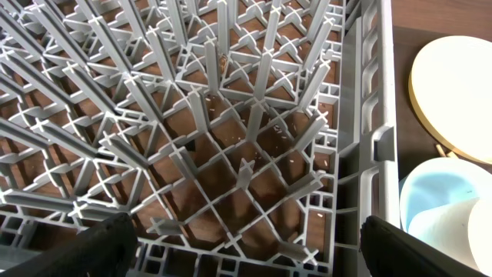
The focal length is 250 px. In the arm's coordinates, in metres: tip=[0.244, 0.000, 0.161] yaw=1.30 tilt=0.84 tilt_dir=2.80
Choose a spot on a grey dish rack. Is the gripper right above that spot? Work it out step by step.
Grey dish rack: at (81, 55)
Going straight down, the gripper lands at: (233, 234)
Offset right in the picture: about -0.179 m
Offset up in the picture: about 0.188 m
Picture right, in the arm's axes = (cos(yaw), sin(yaw)) = (cos(1.30), sin(1.30)) = (0.267, 0.964)
Picture up, in the arm's axes = (-sin(yaw), cos(yaw)) = (-0.964, 0.267)
Move = offset right * picture right + offset up * picture up = -0.179 * (0.267, 0.964) + 0.188 * (-0.964, 0.267) = (-0.229, -0.122) m
Target = tip + move = (0.244, 0.000) + (-0.229, -0.122) = (0.015, -0.122) m
Distance to move = sqrt((-0.229)^2 + (-0.122)^2) = 0.259 m
Lined up (within 0.02 m)? 0.259 >= 0.02, so no
